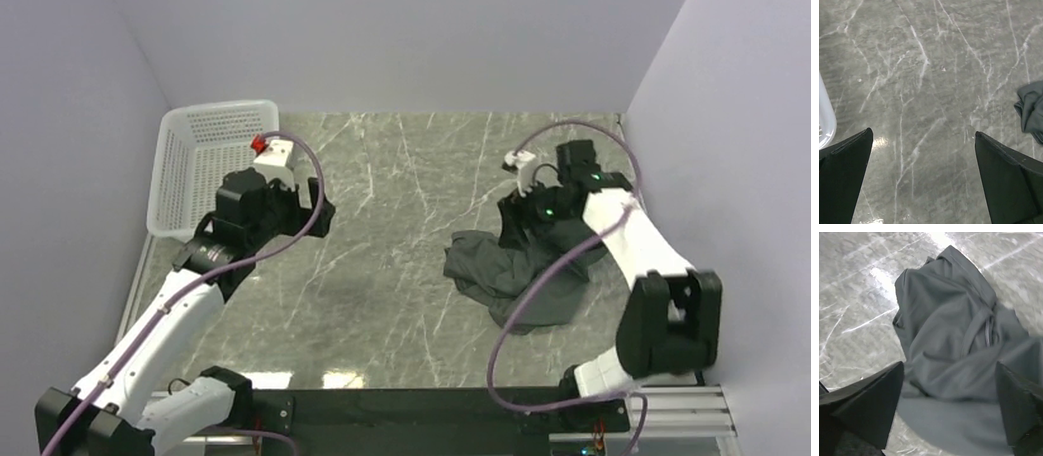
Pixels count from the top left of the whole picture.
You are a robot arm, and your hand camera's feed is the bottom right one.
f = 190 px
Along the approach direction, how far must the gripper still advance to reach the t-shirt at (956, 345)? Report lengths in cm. It's 7.2 cm.
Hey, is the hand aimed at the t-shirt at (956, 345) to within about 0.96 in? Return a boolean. False
